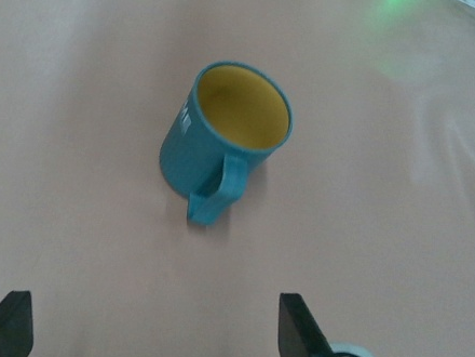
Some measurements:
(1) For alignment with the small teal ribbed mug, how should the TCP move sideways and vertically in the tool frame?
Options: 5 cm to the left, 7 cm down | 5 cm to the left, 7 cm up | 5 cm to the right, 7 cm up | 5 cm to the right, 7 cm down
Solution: 5 cm to the right, 7 cm up
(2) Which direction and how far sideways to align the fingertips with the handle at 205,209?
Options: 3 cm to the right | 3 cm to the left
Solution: 3 cm to the right
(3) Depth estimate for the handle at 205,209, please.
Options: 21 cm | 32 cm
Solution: 32 cm
